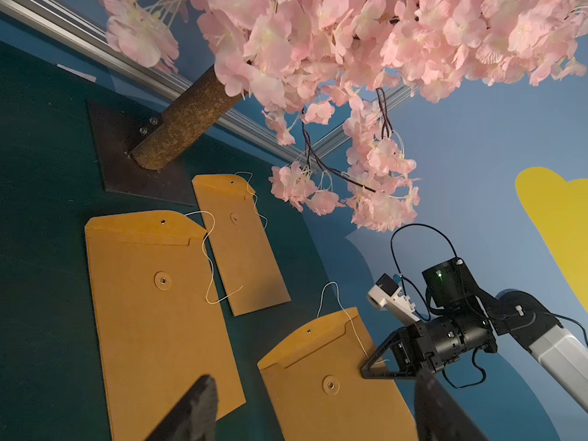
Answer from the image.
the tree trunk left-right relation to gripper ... left
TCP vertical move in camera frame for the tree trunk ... up
